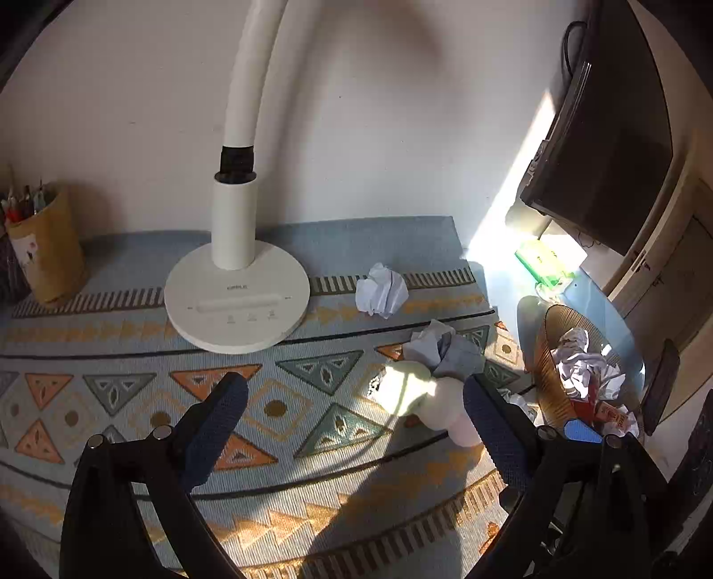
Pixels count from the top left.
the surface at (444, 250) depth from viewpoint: 16 inches
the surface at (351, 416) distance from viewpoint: 8 inches
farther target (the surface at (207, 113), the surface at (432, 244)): the surface at (432, 244)
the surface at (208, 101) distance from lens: 8 inches
